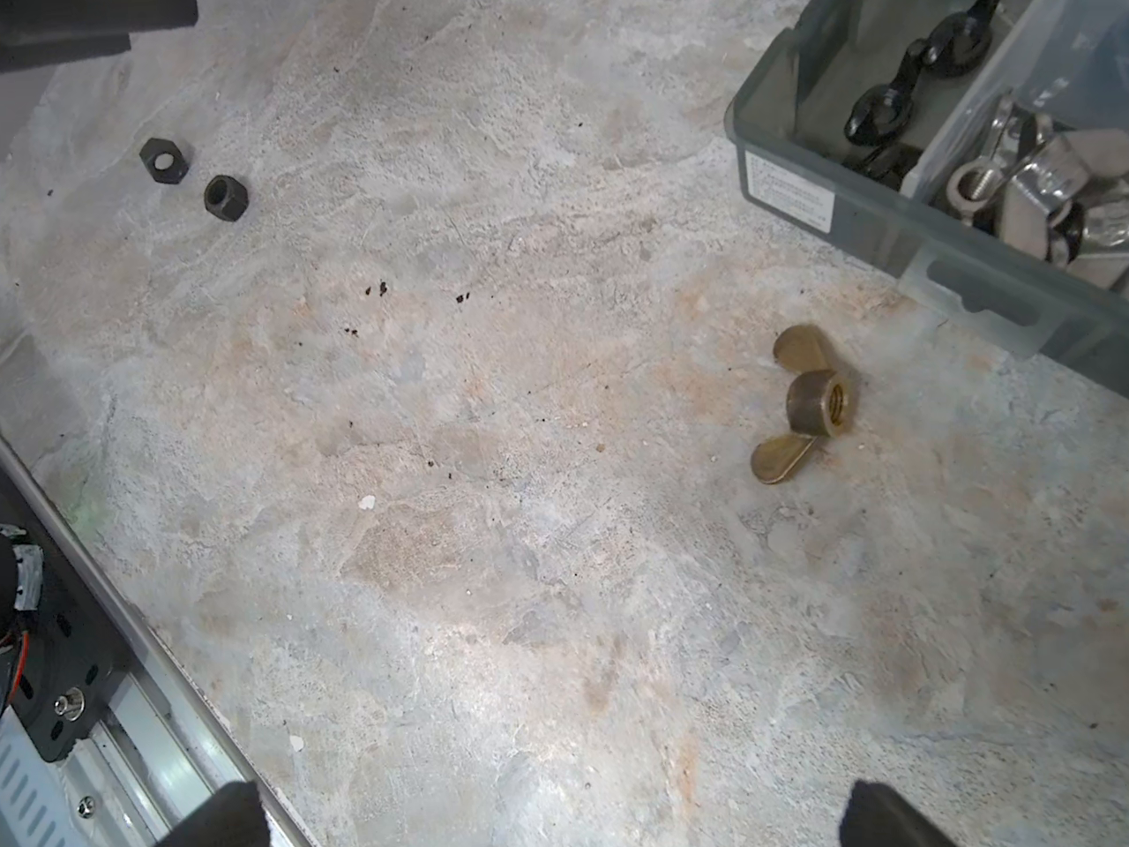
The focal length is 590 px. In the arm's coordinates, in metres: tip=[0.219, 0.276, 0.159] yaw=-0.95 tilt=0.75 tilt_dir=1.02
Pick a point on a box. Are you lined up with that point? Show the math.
Box: at (951, 275)
Going straight down, the gripper lands at: (677, 691)
Error right in the picture ≈ 0.098 m
Error up in the picture ≈ 0.124 m
Picture right, in the arm's axes = (cos(yaw), sin(yaw)) = (cos(-0.95), sin(-0.95)) = (0.582, -0.813)
Picture up, in the arm's axes = (-sin(yaw), cos(yaw)) = (0.813, 0.582)
Move = error right × picture right + error up × picture up = 0.098 × (0.582, -0.813) + 0.124 × (0.813, 0.582) = (0.158, -0.008) m
New position = tip + move = (0.219, 0.276) + (0.158, -0.008) = (0.377, 0.268) m
Distance to move = √(0.158² + (-0.008)²) = 0.158 m
Lined up (within 0.02 m)? 0.158 ≥ 0.02, so no
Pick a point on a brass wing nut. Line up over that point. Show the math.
Brass wing nut: at (805, 403)
Going straight down, the gripper lands at: (677, 691)
Error right in the picture ≈ 0.054 m
Error up in the picture ≈ 0.096 m
Picture right, in the arm's axes = (cos(yaw), sin(yaw)) = (cos(-0.95), sin(-0.95)) = (0.582, -0.813)
Picture up, in the arm's axes = (-sin(yaw), cos(yaw)) = (0.813, 0.582)
Move = error right × picture right + error up × picture up = 0.054 × (0.582, -0.813) + 0.096 × (0.813, 0.582) = (0.109, 0.012) m
New position = tip + move = (0.219, 0.276) + (0.109, 0.012) = (0.328, 0.288) m
Distance to move = √(0.109² + 0.012²) = 0.110 m
Lined up already (within 0.02 m)? 0.110 ≥ 0.02, so no
